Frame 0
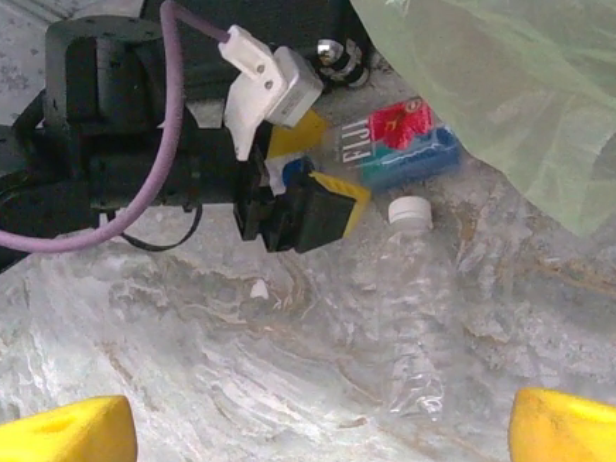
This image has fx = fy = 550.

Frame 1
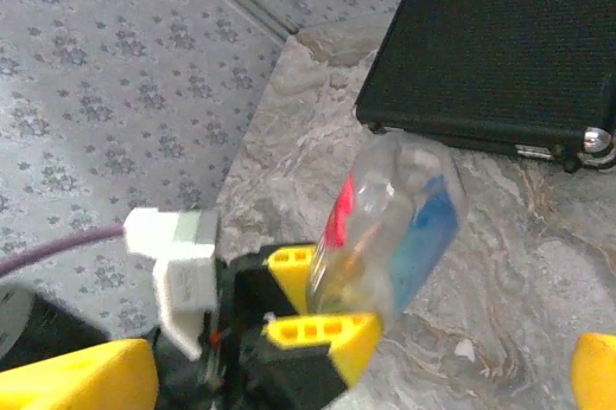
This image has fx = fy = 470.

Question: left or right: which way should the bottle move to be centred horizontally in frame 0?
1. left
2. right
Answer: 1

